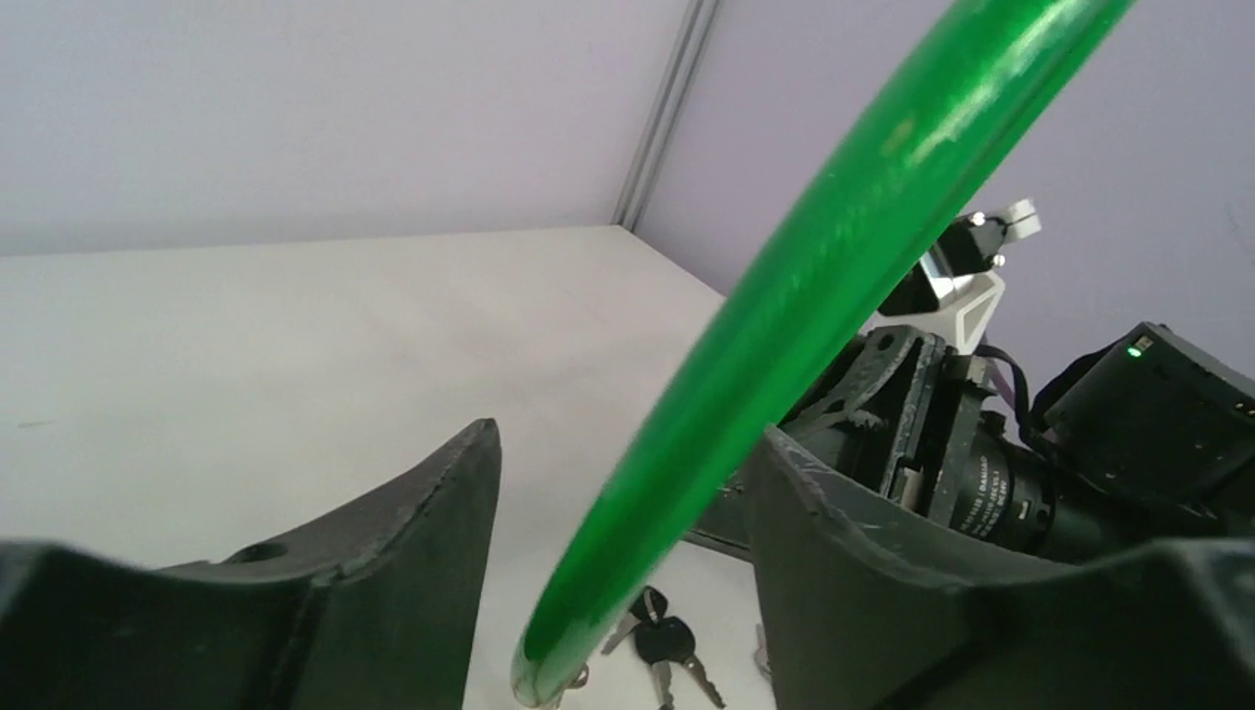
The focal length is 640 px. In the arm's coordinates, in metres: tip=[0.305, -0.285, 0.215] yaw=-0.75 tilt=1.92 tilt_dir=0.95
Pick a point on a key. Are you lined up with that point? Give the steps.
Key: at (647, 617)
Going straight down, the gripper lands: below the image
Offset right in the image ≈ 0.080 m
Offset up in the image ≈ 0.117 m
Image right, in the arm's axes = (cos(yaw), sin(yaw)) = (cos(-0.75), sin(-0.75)) = (0.732, -0.682)
Image up, in the arm's axes = (-sin(yaw), cos(yaw)) = (0.682, 0.732)
Move = offset right × image right + offset up × image up = 0.080 × (0.732, -0.682) + 0.117 × (0.682, 0.732) = (0.138, 0.031) m
Goal = tip + move = (0.305, -0.285) + (0.138, 0.031) = (0.443, -0.254) m
Distance to move = √(0.138² + 0.031²) = 0.141 m
Lined up (within 0.02 m)? 0.141 ≥ 0.02, so no
